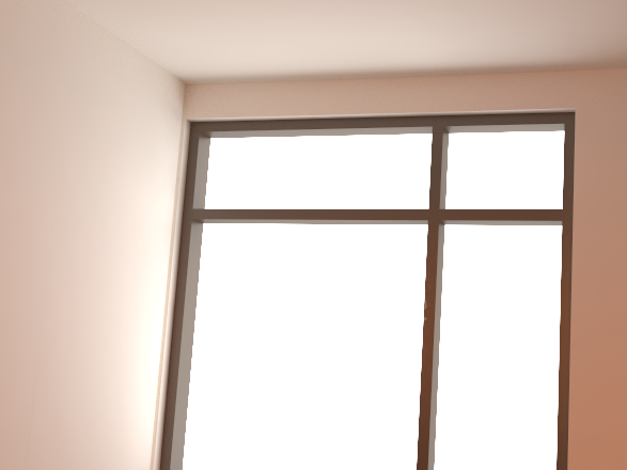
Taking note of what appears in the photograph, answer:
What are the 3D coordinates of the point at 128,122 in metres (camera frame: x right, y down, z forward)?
(-0.98, -0.60, 5.16)

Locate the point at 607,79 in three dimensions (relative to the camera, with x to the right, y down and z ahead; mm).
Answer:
(1559, -827, 4916)

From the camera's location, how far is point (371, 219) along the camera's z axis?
5.33 metres

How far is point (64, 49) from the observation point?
4.60 metres

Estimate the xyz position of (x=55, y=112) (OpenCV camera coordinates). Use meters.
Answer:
(-1.20, -0.57, 4.54)

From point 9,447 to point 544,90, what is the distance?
3.17m

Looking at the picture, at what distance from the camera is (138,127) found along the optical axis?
525cm

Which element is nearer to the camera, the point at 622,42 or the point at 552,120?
the point at 622,42

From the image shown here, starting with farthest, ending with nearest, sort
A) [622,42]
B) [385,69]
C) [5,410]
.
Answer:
[385,69]
[622,42]
[5,410]

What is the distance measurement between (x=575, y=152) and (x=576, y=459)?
62.5 inches

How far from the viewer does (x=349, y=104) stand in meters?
5.42

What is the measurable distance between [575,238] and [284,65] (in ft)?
6.09

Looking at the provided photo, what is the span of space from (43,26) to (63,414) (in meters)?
1.82

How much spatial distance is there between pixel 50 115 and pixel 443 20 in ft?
6.19

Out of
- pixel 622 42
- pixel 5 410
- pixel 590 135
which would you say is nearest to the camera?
pixel 5 410

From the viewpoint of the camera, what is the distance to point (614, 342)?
15.4 ft

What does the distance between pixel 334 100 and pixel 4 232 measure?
2.05 meters

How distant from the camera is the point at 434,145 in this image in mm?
5273

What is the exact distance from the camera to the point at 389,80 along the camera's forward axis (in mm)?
5357

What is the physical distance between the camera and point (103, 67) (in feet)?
16.1

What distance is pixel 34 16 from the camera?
4384mm

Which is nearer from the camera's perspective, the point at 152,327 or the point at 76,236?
the point at 76,236
